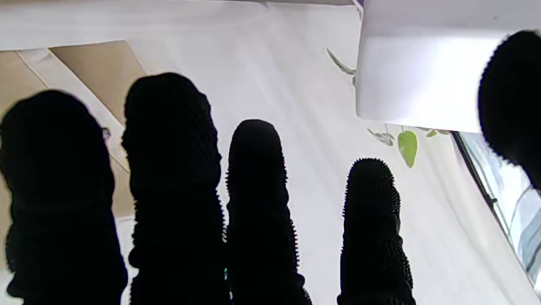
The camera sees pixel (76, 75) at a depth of 42 centimeters.
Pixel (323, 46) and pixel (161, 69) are 35 centimeters apart.
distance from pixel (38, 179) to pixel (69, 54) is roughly 41 centimeters
